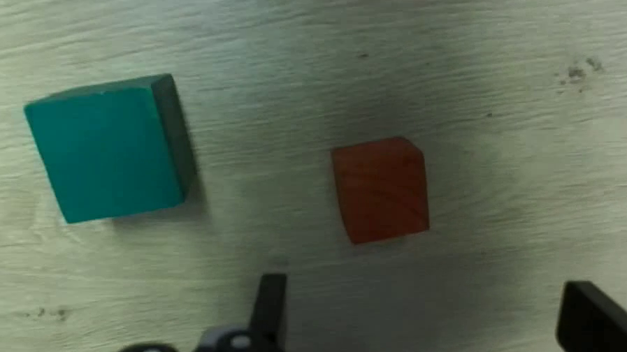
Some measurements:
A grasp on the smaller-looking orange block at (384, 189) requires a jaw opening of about 2 inches.
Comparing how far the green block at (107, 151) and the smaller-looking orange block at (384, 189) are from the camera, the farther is the smaller-looking orange block.
